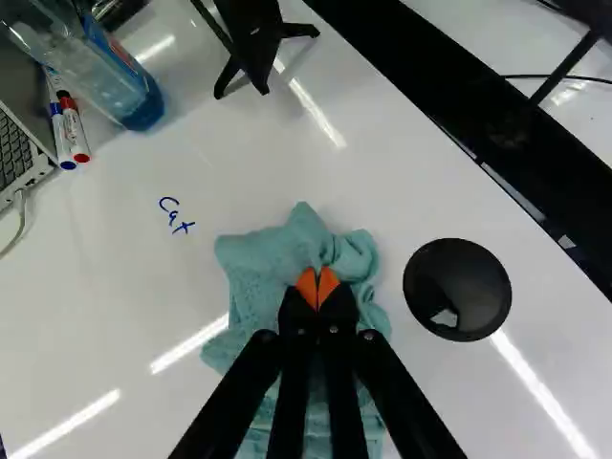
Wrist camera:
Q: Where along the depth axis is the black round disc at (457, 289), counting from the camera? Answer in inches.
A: About 7.8 inches from the camera.
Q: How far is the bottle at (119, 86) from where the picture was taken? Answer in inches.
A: Estimated at 9.4 inches.
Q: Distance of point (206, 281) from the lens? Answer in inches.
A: Maybe 9.3 inches.
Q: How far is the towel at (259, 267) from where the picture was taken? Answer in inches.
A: Around 7.4 inches.
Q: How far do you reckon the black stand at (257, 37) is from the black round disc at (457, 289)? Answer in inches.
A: Close to 11.0 inches.
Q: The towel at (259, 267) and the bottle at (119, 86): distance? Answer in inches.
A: Best guess: 10.1 inches.
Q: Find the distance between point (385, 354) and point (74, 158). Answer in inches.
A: It comes to 16.4 inches.
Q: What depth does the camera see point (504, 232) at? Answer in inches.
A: Depth: 8.1 inches.
